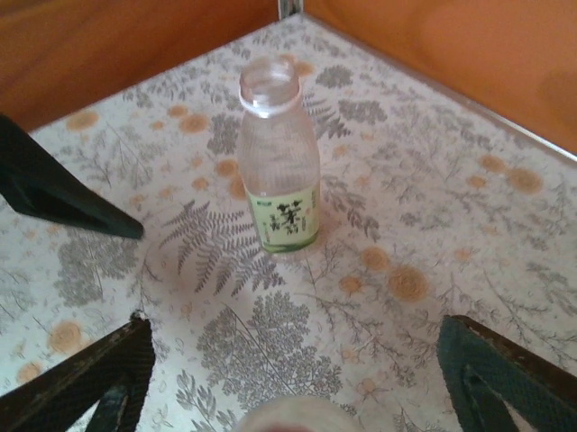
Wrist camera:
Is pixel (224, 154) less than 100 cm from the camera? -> yes
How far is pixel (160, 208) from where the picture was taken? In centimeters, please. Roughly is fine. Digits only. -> 41
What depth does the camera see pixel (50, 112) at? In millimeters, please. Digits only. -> 571
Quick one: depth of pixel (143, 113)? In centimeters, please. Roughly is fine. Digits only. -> 52
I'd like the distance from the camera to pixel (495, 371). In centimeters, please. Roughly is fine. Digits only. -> 7
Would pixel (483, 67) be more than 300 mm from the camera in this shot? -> yes
